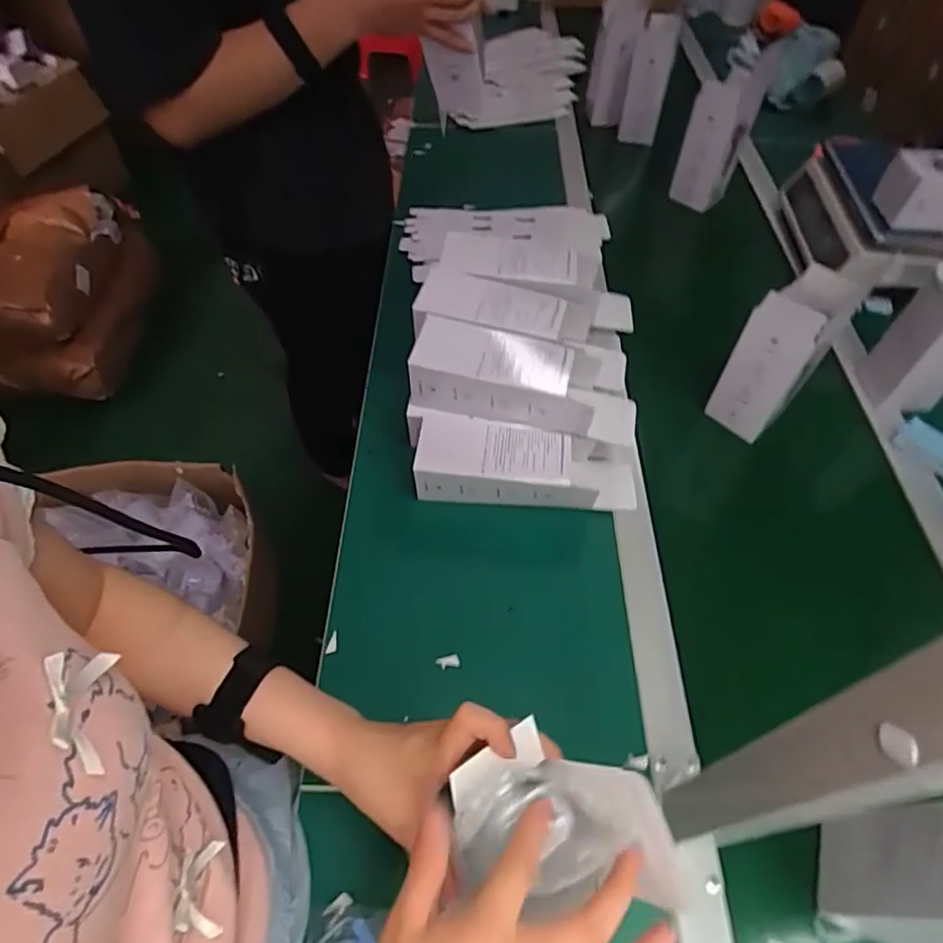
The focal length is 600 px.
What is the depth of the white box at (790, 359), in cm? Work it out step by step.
Edge pixels: (831, 270), (722, 427)
Actual span ≈ 21.7 cm
Span in the image = sqrt((831 - 722)^2 + (427 - 270)^2) = 191 px
Distance from the camera = focal length * actual span / span in the image = 600 * 21.7 / 191 = 68.2 cm
